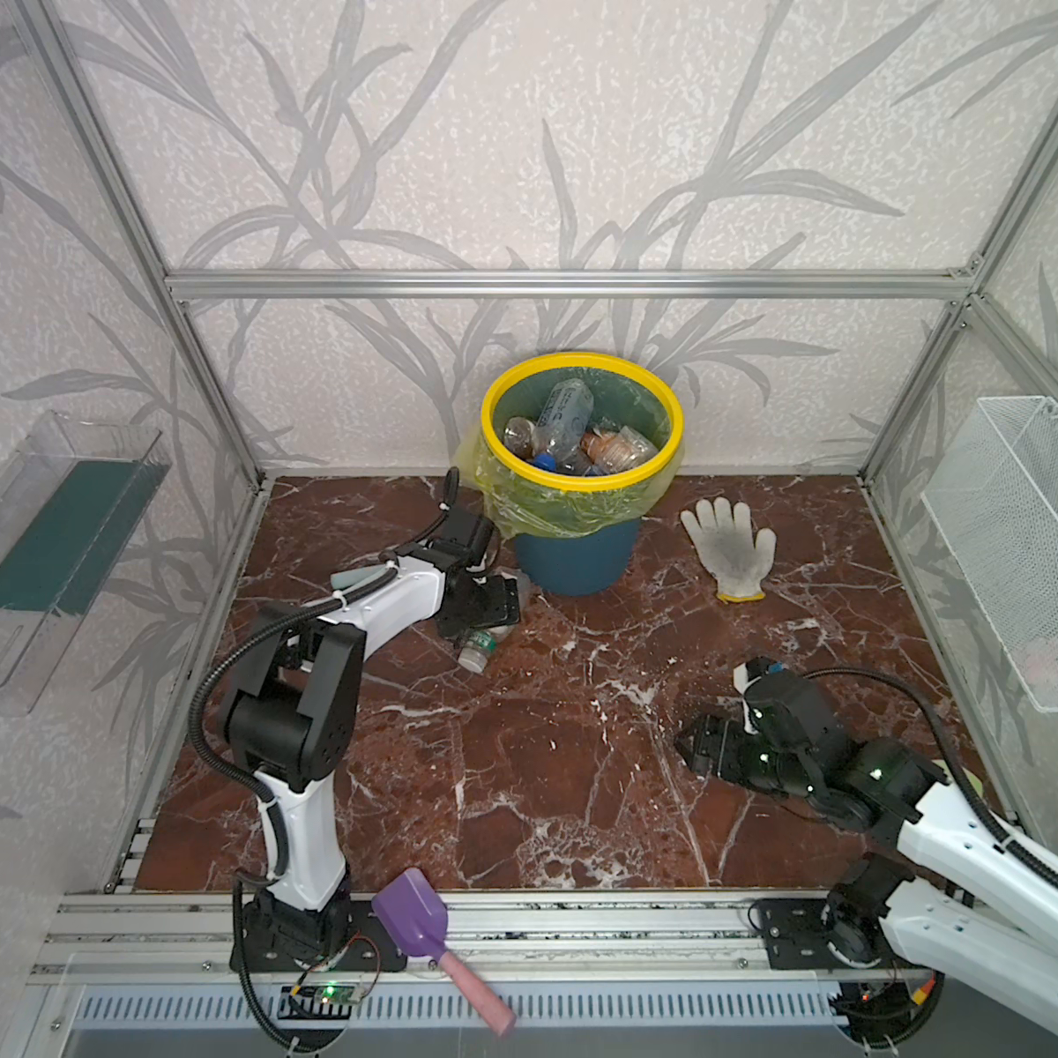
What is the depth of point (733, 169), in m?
0.873
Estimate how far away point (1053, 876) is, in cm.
47.3
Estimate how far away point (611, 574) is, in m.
1.080
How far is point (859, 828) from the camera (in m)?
0.557
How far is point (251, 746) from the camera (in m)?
0.522
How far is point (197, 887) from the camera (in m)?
0.793
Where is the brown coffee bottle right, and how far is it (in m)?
(616, 451), 0.869 m
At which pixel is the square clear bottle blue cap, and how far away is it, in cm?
(568, 407), 93.7 cm
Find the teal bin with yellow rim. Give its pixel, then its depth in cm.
(578, 566), 110.5 cm
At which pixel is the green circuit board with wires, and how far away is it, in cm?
(327, 991), 72.0 cm
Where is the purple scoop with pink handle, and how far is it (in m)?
(406, 905), 0.762 m
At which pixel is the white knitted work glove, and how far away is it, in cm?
(740, 555), 110.5 cm
